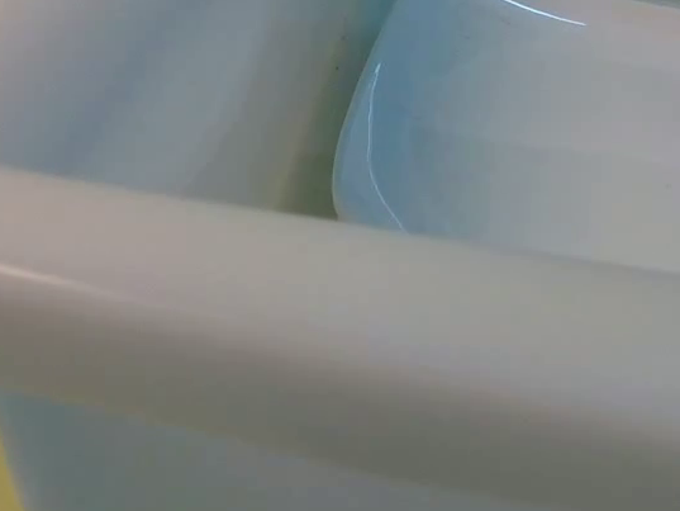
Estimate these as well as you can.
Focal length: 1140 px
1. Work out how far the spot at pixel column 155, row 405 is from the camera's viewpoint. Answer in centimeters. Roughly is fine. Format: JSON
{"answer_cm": 14}
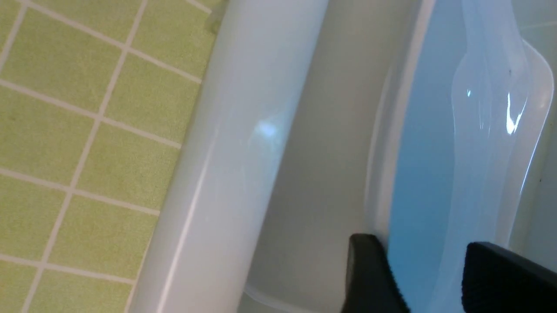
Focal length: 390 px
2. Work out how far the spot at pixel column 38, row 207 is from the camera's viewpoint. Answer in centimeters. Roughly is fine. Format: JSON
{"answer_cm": 20}
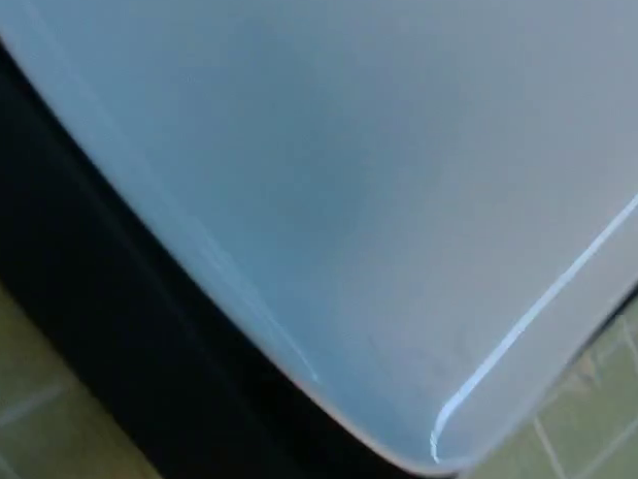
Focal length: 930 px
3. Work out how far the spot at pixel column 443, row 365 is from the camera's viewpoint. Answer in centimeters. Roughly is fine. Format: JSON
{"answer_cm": 29}
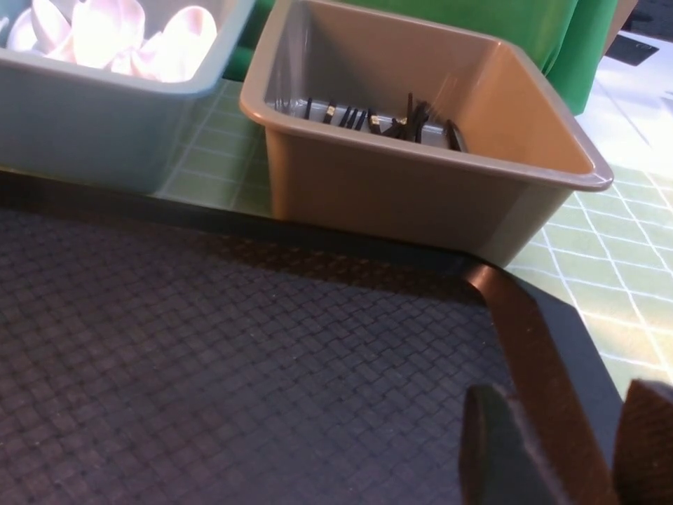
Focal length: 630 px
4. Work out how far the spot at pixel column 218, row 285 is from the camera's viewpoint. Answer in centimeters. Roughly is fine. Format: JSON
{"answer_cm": 34}
